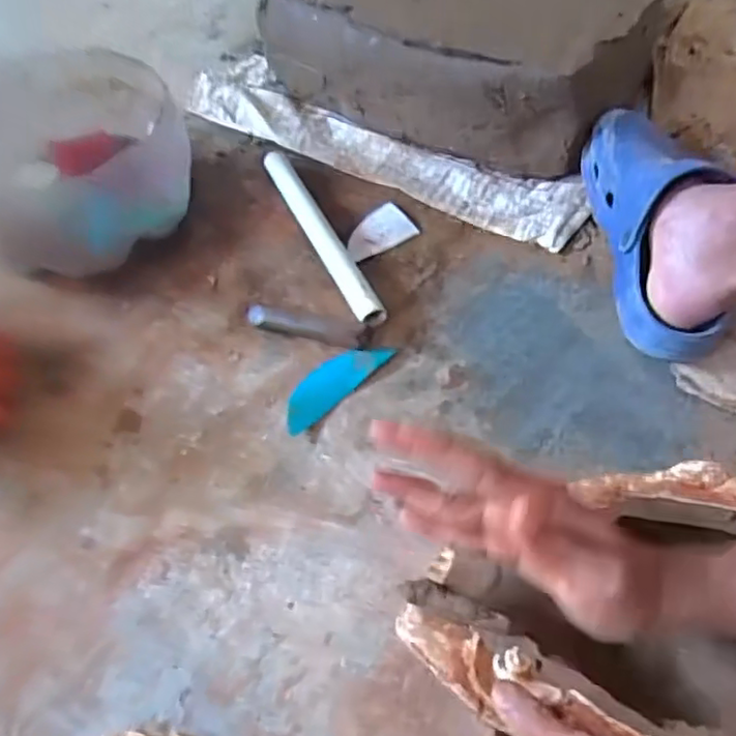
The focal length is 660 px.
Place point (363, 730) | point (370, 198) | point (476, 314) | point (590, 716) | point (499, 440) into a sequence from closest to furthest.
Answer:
point (590, 716) → point (363, 730) → point (499, 440) → point (476, 314) → point (370, 198)

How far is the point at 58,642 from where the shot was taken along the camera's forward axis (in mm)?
480

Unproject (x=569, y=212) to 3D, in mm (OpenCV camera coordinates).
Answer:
(210, -161, 670)

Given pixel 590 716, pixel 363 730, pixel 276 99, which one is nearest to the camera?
pixel 590 716

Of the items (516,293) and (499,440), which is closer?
(499,440)

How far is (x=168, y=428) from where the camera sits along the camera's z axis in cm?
57.6

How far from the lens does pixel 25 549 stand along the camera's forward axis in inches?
20.47

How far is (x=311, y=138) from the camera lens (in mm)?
778

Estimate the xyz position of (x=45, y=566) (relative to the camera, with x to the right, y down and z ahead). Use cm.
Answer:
(-24.4, 15.0, 51.1)

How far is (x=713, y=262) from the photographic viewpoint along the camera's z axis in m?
0.517

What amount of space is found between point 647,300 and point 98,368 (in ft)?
1.621

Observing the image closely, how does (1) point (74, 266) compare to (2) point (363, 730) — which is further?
(1) point (74, 266)

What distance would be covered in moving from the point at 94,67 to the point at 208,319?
31.9 centimetres

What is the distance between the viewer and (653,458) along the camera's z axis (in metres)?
0.513

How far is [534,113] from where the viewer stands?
2.043ft

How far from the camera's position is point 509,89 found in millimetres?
611

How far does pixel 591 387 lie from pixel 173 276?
0.417 metres

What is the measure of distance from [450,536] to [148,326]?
37.7 cm

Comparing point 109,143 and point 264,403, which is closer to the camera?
point 264,403

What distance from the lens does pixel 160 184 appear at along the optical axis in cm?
62.8

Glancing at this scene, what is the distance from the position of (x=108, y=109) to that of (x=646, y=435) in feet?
2.160

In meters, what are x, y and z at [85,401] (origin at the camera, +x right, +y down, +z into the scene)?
(-0.248, 0.029, 0.590)

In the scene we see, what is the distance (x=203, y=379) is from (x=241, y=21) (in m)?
0.631
